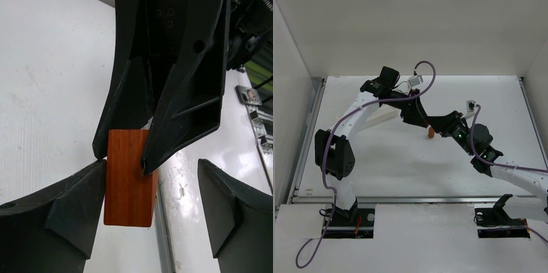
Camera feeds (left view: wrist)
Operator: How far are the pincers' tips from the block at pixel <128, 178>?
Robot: 20 millimetres
